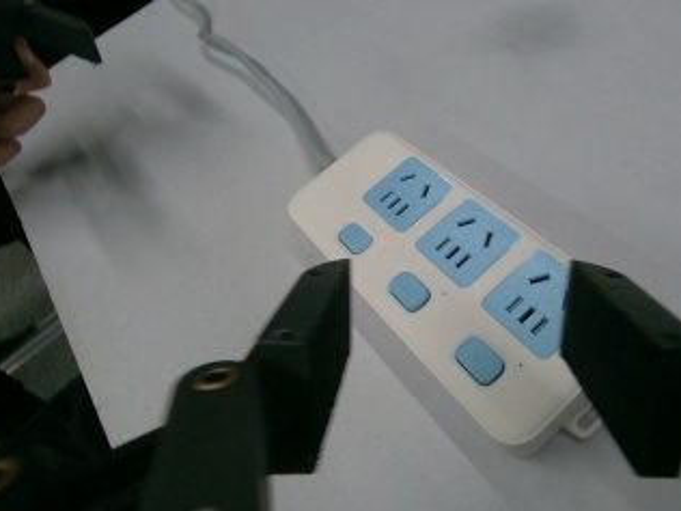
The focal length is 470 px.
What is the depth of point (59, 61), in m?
0.50
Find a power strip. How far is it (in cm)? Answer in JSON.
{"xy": [457, 274], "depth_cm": 19.3}
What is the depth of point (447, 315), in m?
0.18
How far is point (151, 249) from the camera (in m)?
0.30
